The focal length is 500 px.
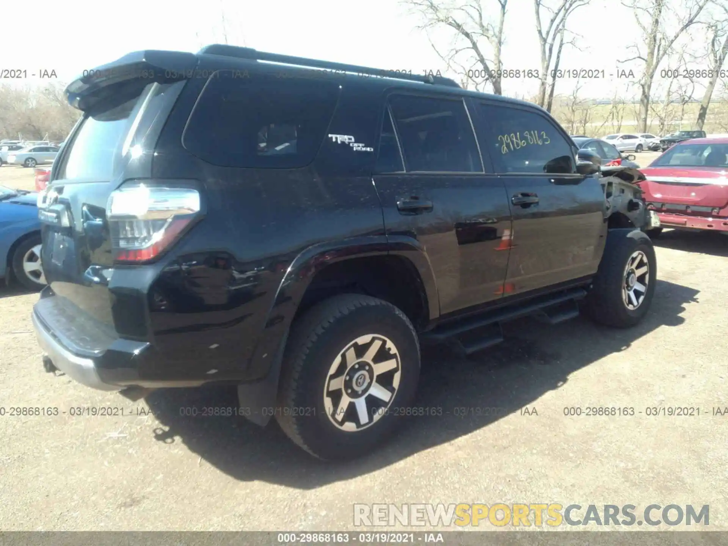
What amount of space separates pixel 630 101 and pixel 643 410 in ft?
184

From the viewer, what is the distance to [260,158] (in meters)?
2.26

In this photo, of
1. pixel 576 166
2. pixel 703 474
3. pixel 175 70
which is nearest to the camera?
pixel 175 70

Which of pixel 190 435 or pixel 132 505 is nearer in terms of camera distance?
pixel 132 505

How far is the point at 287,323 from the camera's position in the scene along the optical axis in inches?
91.0

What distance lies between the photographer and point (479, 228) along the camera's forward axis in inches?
121

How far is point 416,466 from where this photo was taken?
2.65 meters

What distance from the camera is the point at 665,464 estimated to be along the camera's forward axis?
105 inches

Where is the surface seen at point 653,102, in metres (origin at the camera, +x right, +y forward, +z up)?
(29.82, 51.19, 17.56)

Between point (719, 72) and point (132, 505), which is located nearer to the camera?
point (132, 505)

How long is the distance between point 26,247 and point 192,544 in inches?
193

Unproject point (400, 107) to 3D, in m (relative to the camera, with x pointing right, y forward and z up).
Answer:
(0.21, 2.90, 0.97)

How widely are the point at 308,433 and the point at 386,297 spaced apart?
0.94 metres

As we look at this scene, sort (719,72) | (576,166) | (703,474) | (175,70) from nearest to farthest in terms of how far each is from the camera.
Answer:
(175,70) → (703,474) → (576,166) → (719,72)

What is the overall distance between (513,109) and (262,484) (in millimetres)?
3008

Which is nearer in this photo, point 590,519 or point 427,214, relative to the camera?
point 590,519

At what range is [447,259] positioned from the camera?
292cm

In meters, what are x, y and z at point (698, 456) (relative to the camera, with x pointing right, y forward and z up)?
(1.85, 2.74, -1.01)

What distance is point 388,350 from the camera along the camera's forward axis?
2693mm

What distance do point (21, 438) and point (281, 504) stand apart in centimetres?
170

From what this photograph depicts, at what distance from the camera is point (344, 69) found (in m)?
2.86

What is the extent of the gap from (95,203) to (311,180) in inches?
37.6

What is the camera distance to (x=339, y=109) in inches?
102
